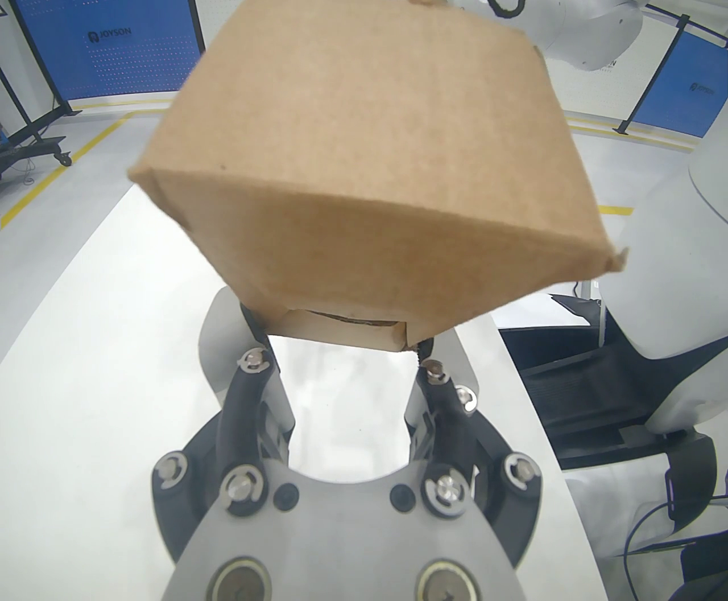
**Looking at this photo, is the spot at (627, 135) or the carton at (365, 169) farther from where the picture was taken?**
spot at (627, 135)

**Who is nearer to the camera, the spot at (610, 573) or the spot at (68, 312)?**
spot at (68, 312)

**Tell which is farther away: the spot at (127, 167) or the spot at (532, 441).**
spot at (127, 167)

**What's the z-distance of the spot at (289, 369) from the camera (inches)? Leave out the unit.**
11.7

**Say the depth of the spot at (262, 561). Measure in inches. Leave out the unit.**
1.9

